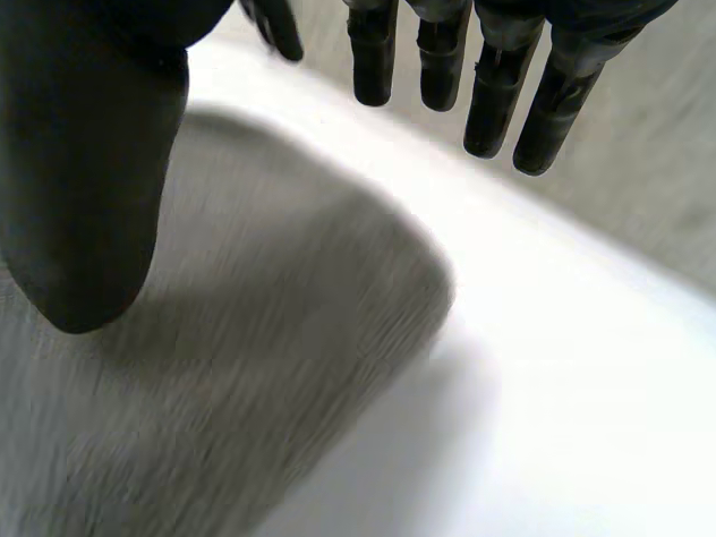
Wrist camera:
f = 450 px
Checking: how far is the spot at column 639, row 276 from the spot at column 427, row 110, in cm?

about 39.6 cm

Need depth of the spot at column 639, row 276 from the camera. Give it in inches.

about 19.2 in

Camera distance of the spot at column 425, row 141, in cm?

about 65.4 cm

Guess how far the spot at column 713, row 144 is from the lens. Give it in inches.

about 19.6 in

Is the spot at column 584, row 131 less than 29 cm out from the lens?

no

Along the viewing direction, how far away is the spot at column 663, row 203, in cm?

about 53.8 cm

